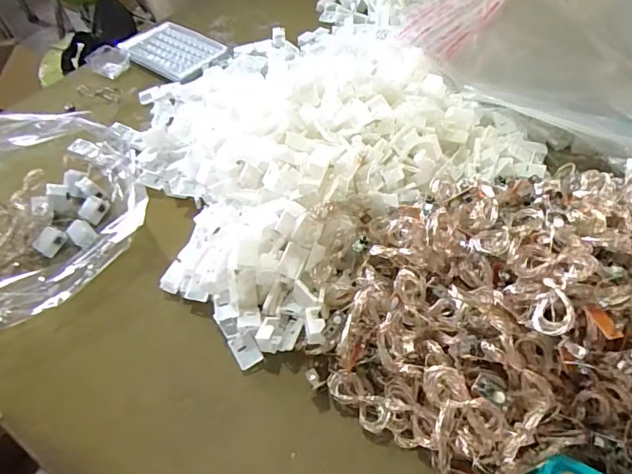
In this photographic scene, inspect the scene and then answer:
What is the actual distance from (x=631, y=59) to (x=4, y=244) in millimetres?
751

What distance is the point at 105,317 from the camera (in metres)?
0.407

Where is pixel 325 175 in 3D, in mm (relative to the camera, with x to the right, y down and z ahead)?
(9, -57, 427)

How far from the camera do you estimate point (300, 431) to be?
342mm

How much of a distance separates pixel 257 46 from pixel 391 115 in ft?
0.993

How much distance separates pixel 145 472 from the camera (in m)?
0.331

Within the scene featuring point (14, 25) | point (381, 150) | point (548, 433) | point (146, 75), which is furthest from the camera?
point (14, 25)

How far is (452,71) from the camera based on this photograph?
54.9 cm

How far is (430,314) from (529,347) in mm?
67

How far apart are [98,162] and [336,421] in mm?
367

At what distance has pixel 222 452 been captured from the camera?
13.35 inches

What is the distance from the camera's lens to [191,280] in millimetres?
407

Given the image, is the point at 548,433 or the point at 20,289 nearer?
the point at 548,433

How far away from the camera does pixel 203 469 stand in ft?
1.090

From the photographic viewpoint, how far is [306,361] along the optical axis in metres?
0.374

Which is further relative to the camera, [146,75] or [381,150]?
[146,75]

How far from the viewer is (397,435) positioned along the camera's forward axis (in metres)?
0.334

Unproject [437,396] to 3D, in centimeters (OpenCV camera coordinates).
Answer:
(7.4, 9.7, 28.2)

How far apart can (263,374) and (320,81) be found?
0.306 metres

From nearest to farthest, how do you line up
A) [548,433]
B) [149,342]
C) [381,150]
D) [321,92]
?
[548,433], [149,342], [381,150], [321,92]

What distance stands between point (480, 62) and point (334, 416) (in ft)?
1.488

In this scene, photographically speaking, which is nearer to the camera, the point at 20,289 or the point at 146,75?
the point at 20,289

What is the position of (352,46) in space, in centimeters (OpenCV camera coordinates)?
(4.8, -24.7, 60.3)
